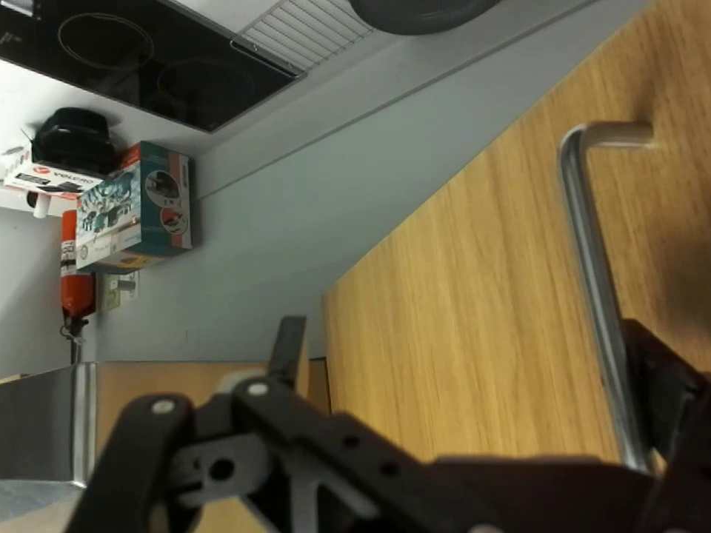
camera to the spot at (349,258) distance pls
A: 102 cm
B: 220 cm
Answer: A
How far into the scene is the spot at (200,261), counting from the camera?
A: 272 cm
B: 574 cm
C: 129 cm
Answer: C
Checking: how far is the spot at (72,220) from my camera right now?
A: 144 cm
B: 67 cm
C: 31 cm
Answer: A
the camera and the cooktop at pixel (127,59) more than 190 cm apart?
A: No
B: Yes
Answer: A
